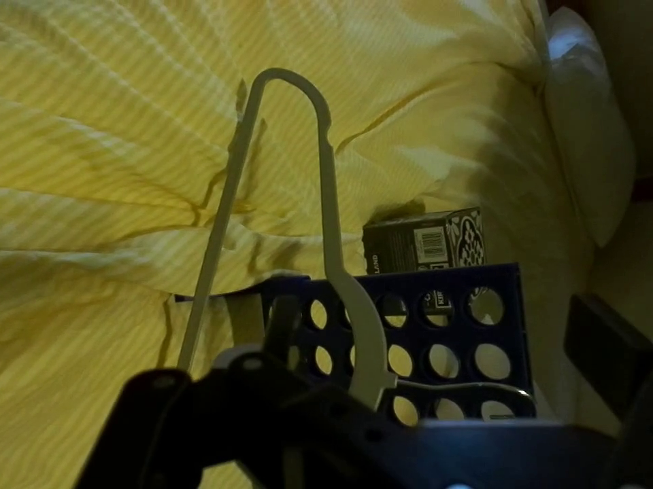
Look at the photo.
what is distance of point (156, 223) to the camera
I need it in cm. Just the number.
34.0
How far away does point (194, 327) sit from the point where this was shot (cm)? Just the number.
34.2
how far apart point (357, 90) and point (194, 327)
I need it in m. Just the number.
0.344
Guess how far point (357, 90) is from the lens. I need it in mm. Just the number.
565
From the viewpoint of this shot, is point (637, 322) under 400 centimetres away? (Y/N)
Y
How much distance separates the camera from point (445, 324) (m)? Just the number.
0.318
